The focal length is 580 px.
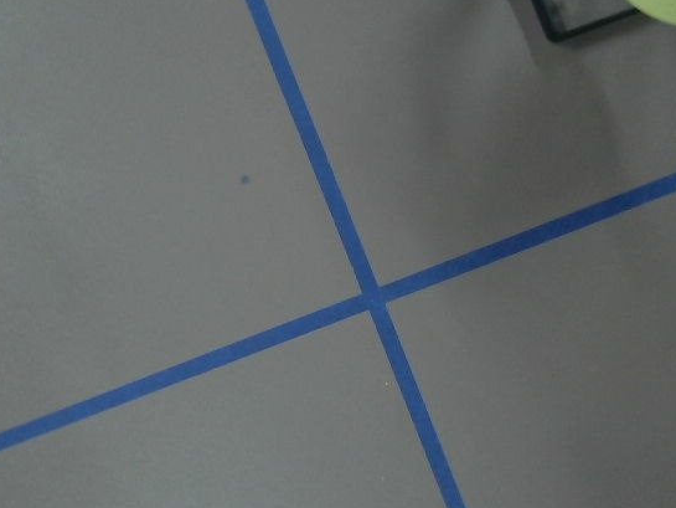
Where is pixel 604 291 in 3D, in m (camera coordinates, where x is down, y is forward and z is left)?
(0.021, 0.331, -0.151)

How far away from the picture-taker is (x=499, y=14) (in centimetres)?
32.7

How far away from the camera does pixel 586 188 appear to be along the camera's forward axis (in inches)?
12.95

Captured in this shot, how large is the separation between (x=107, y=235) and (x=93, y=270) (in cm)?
2.2

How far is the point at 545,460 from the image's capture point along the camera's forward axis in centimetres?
33.6

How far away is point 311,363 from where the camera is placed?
33.8 centimetres

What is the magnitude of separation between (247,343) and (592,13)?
0.270m

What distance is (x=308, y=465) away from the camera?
341 mm

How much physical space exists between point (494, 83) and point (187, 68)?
0.580 ft

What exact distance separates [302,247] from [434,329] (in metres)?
0.091

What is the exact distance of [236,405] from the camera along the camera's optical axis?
0.341 m

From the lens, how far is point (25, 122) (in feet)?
1.113

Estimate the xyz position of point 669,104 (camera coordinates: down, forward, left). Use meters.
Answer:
(-0.083, 0.326, -0.185)

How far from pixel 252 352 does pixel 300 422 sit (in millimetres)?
51

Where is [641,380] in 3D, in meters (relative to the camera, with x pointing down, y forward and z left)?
(0.072, 0.332, -0.173)

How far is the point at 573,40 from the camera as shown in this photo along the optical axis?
0.326 metres

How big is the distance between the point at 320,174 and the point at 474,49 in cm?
11.2

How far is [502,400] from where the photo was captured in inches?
13.20
